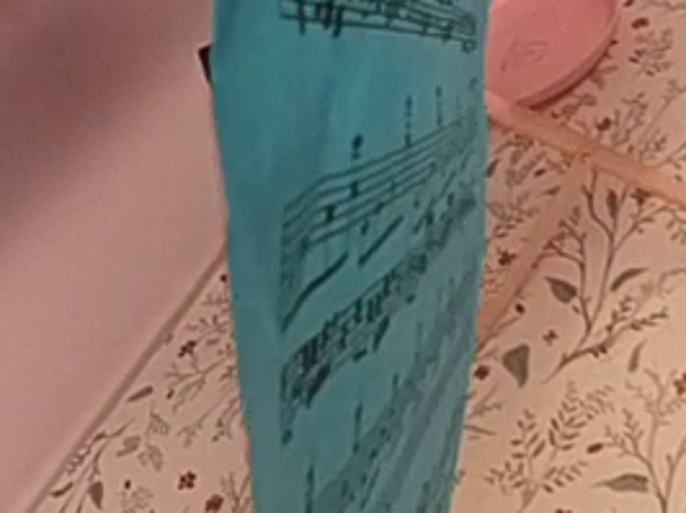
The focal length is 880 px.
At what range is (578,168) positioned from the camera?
644mm

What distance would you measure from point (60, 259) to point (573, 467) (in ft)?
1.539

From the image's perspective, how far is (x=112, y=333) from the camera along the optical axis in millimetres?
778

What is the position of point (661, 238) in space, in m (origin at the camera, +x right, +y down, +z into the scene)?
(0.209, -0.008, 0.554)

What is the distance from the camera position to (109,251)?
0.771m

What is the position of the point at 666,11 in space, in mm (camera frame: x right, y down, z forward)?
(284, -205, 707)

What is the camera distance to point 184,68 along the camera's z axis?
81.3cm

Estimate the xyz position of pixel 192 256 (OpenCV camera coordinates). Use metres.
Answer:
(-0.144, 0.001, 0.835)

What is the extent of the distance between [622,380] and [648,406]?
0.027 m

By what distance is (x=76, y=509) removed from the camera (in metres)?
0.677

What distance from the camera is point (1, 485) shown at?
2.329ft

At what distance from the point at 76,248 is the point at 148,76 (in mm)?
174

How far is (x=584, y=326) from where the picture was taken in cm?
54.4

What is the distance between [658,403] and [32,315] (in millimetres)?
508

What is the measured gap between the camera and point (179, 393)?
2.352 ft

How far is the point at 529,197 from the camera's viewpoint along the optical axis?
0.652 meters

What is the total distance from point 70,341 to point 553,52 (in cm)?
49.6

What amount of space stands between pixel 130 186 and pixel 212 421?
24.1 centimetres
